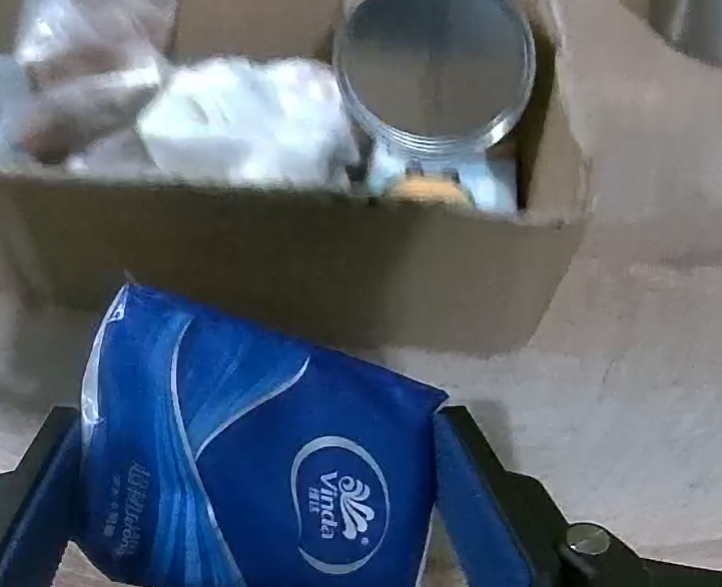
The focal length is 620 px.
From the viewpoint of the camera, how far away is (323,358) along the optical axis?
11.4cm

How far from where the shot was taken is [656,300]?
191 mm

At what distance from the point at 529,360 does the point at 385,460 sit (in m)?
0.083

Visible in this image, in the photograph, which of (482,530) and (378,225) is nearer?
(482,530)

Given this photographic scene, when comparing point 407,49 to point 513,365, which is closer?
point 407,49

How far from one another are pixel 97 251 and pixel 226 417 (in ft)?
0.226

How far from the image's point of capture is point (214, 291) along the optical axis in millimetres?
157

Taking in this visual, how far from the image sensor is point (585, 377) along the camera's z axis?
176 mm

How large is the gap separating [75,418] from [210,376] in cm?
2.6

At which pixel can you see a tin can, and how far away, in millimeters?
(433, 63), 156 millimeters

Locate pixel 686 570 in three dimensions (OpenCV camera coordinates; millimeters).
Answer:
(51, 42, 77)

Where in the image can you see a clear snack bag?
(87,38)

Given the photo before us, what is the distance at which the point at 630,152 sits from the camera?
0.754 feet

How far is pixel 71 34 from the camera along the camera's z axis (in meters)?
0.150

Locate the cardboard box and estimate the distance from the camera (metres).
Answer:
(267,248), 0.138 metres

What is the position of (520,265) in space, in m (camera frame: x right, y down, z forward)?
(0.036, -0.006, 0.136)

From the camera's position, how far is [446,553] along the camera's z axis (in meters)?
0.147

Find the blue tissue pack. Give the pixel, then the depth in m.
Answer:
(267,479), 0.101 m

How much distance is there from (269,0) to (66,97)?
0.090m

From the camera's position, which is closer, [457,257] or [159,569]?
[159,569]

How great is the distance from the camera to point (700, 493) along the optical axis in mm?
155
